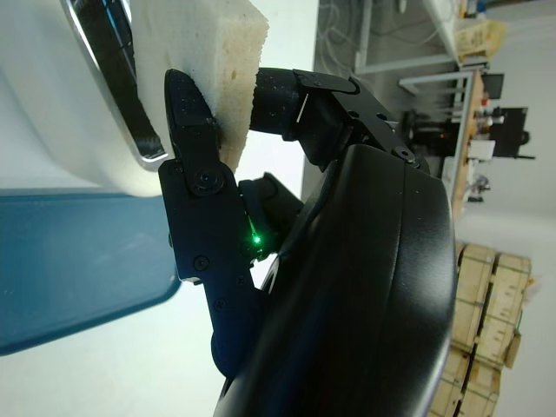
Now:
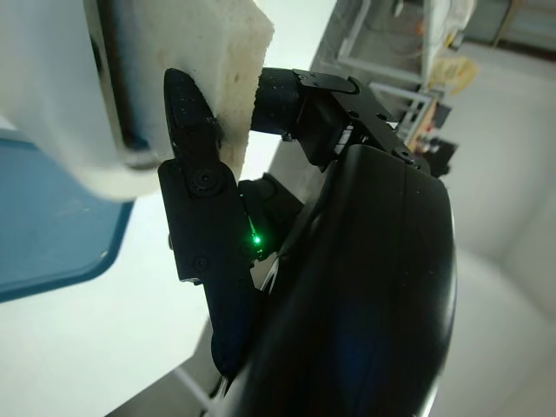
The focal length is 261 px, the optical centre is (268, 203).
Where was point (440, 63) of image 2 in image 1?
[463, 35]
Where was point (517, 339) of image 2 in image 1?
out of view
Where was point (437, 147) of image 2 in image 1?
[502, 117]
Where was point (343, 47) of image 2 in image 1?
[358, 60]
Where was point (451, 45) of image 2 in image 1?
[466, 14]
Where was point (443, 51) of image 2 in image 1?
[460, 23]
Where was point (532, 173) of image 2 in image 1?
out of view
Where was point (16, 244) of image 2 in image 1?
[102, 275]
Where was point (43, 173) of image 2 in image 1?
[112, 215]
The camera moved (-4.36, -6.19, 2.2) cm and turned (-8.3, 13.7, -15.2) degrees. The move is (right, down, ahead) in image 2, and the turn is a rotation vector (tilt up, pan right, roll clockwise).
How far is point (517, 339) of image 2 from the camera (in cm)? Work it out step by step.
In image 1: out of view, so can't triangulate
Estimated depth ≈ 289.1 cm
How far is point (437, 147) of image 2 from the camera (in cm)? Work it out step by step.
In image 1: (502, 117)
Lens distortion: small
Without the rotation = (502, 117) rotated by (8.3, -13.7, 15.2) degrees = (430, 142)
Disparity in x = 430 - 437 = -7 px, too small to triangulate
Estimated depth ≈ 392.1 cm
